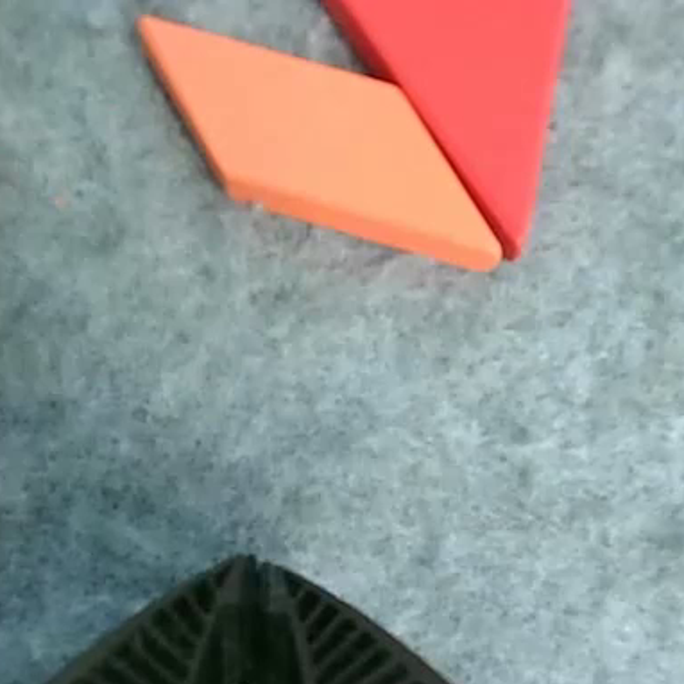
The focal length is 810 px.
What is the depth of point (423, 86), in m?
0.140
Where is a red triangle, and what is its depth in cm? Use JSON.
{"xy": [473, 63], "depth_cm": 14.1}
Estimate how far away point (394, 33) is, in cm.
14.2
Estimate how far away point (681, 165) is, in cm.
14.7
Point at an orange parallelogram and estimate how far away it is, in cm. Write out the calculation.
Location: (324, 144)
Endpoints: (296, 218), (340, 70)
Apparent span = sqrt((340 - 296)^2 + (218 - 70)^2) = 154 px
Real span: about 2.6 cm
Depth = focal length * real span / apparent span = 810 * 2.6 / 154 = 13.7 cm
